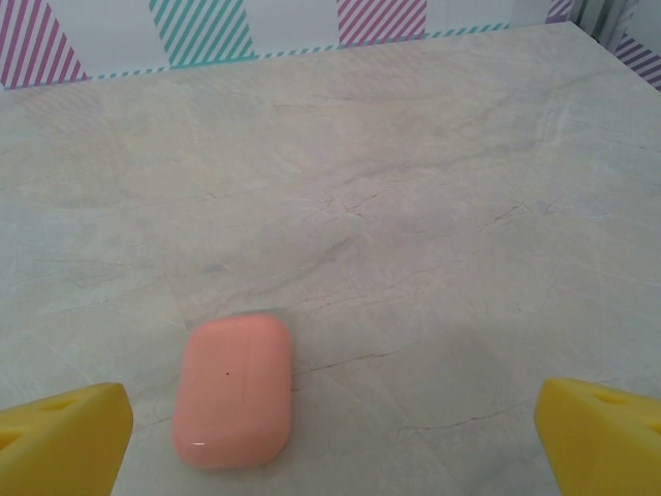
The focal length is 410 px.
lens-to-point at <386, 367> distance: 17.3 cm
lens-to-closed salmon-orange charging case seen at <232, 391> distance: 15.2 cm
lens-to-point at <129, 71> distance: 41.5 cm
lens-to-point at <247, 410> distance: 14.6 cm
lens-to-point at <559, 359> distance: 16.8 cm
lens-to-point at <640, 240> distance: 20.5 cm
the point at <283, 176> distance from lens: 26.4 cm
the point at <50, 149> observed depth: 31.2 cm
